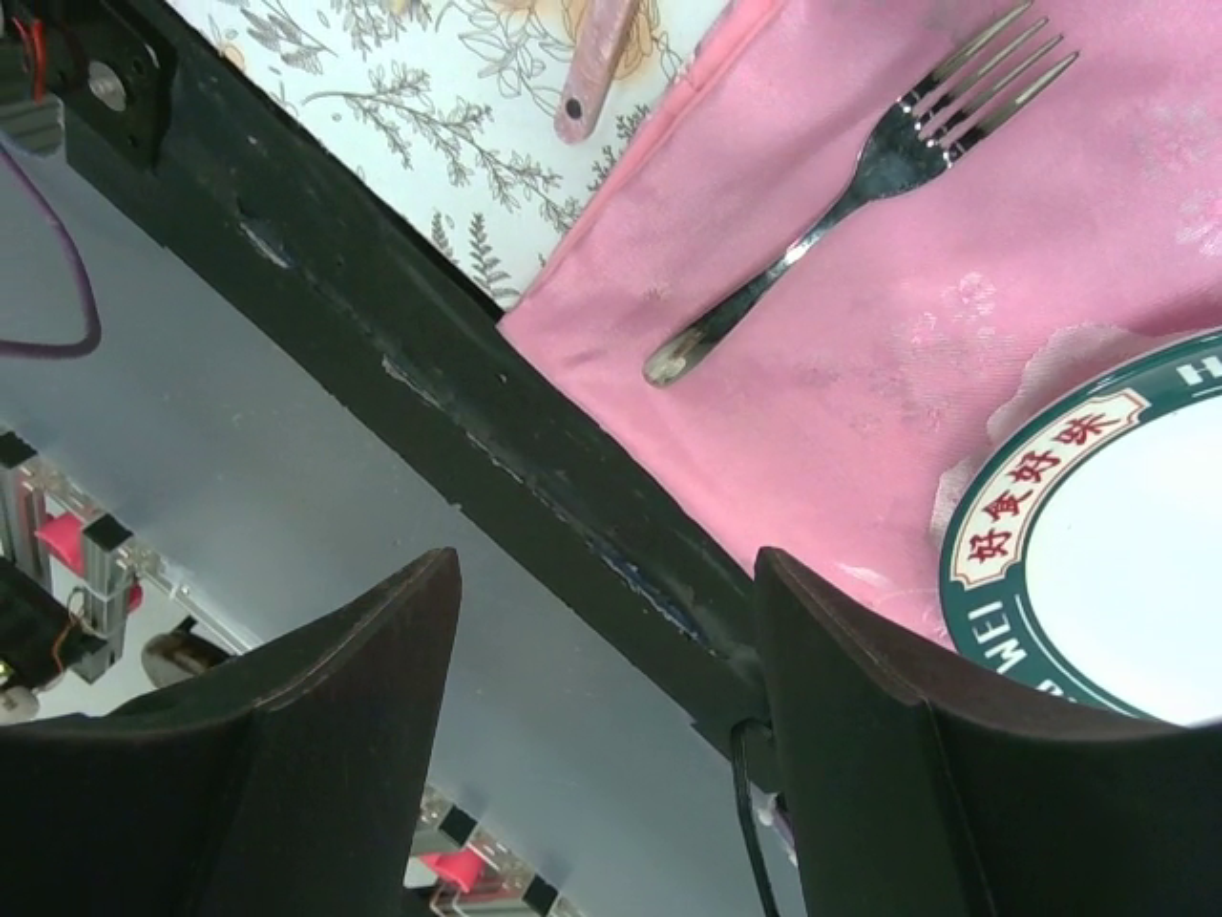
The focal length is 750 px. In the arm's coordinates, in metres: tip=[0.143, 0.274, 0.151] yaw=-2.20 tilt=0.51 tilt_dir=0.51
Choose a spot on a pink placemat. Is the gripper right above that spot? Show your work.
Pink placemat: at (829, 434)
Where the gripper would land: (794, 301)
Offset right in the image ≈ 0.020 m
Offset up in the image ≈ -0.049 m
Image right, in the arm's axes = (cos(yaw), sin(yaw)) = (cos(-2.20), sin(-2.20)) = (-0.589, -0.808)
Image up, in the arm's axes = (-sin(yaw), cos(yaw)) = (0.808, -0.589)
Move = offset right × image right + offset up × image up = 0.020 × (-0.589, -0.808) + (-0.049) × (0.808, -0.589) = (-0.051, 0.013) m
Goal = tip + move = (0.143, 0.274) + (-0.051, 0.013) = (0.092, 0.287) m
Distance to move = √((-0.051)² + 0.013²) = 0.053 m
Lined up (within 0.02 m)? 0.053 ≥ 0.02, so no
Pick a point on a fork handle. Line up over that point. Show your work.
Fork handle: at (680, 354)
Where the gripper would land: (794, 301)
Offset right in the image ≈ -0.038 m
Offset up in the image ≈ -0.030 m
Image right, in the arm's axes = (cos(yaw), sin(yaw)) = (cos(-2.20), sin(-2.20)) = (-0.589, -0.808)
Image up, in the arm's axes = (-sin(yaw), cos(yaw)) = (0.808, -0.589)
Move = offset right × image right + offset up × image up = -0.038 × (-0.589, -0.808) + (-0.030) × (0.808, -0.589) = (-0.002, 0.048) m
Goal = tip + move = (0.143, 0.274) + (-0.002, 0.048) = (0.141, 0.322) m
Distance to move = √((-0.002)² + 0.048²) = 0.048 m
Lined up to begin with (within 0.02 m)? 0.048 ≥ 0.02, so no
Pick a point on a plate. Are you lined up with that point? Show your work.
Plate: at (1079, 581)
Where the gripper would land: (794, 301)
Offset right in the image ≈ 0.111 m
Offset up in the image ≈ -0.078 m
Image right, in the arm's axes = (cos(yaw), sin(yaw)) = (cos(-2.20), sin(-2.20)) = (-0.589, -0.808)
Image up, in the arm's axes = (-sin(yaw), cos(yaw)) = (0.808, -0.589)
Move = offset right × image right + offset up × image up = 0.111 × (-0.589, -0.808) + (-0.078) × (0.808, -0.589) = (-0.128, -0.044) m
Goal = tip + move = (0.143, 0.274) + (-0.128, -0.044) = (0.015, 0.230) m
Distance to move = √((-0.128)² + (-0.044)²) = 0.135 m
Lined up (within 0.02 m)? 0.135 ≥ 0.02, so no
